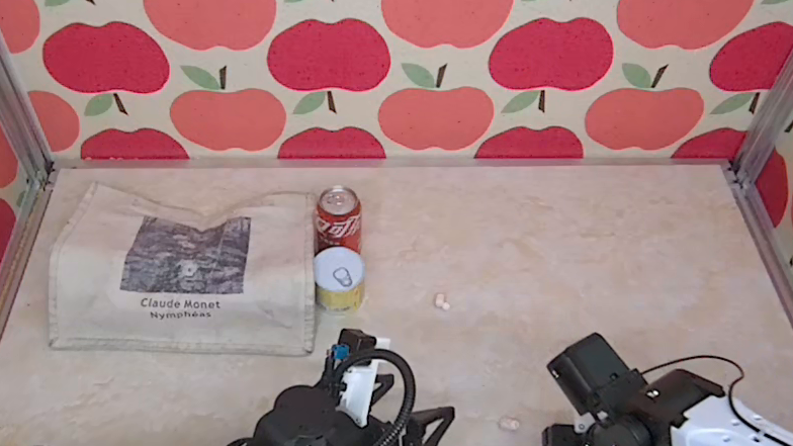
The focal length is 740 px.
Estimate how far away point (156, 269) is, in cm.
100.5
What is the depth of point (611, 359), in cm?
70.7
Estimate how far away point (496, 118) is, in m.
1.22
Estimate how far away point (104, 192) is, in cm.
114.3
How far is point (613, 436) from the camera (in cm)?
64.8
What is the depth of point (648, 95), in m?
1.18
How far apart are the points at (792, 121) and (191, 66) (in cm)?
93.8
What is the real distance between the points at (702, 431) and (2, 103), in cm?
106.3
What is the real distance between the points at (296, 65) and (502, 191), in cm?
38.8
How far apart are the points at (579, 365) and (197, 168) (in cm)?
76.6
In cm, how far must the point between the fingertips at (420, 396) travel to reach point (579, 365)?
19.3
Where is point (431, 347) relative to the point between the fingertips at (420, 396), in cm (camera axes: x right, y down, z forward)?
3.3, -2.6, 19.3
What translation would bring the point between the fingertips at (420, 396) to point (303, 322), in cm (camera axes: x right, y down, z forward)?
-14.2, -6.2, 18.1
